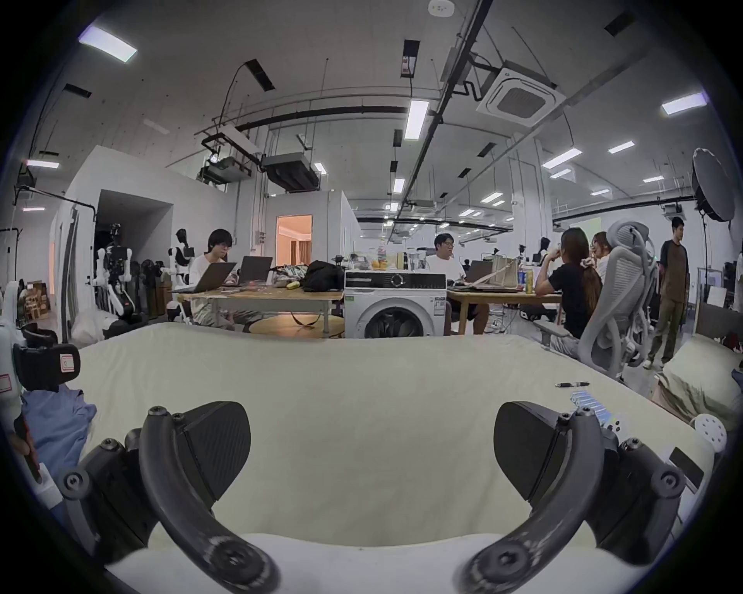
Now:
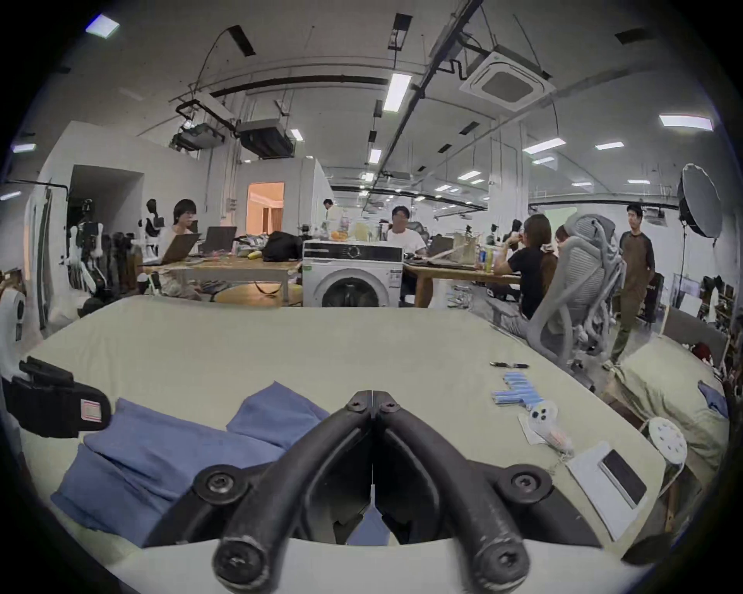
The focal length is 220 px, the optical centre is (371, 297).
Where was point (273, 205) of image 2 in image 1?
[301, 238]
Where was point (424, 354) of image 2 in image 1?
[491, 381]
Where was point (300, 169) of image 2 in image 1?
[327, 202]
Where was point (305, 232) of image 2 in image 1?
[339, 263]
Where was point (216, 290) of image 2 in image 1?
[250, 320]
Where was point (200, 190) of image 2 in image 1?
[229, 223]
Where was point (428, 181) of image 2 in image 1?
[451, 207]
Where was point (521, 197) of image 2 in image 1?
[545, 214]
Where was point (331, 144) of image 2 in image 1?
[354, 176]
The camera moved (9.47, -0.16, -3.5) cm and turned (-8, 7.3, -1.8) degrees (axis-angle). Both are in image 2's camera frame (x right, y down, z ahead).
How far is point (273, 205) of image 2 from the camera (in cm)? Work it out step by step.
Match in image 1: (301, 238)
Lens distortion: too large to triangulate
Estimated depth ~ 574.3 cm
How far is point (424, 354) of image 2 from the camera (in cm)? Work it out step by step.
Match in image 1: (491, 381)
Lens distortion: too large to triangulate
Estimated depth ~ 61.0 cm
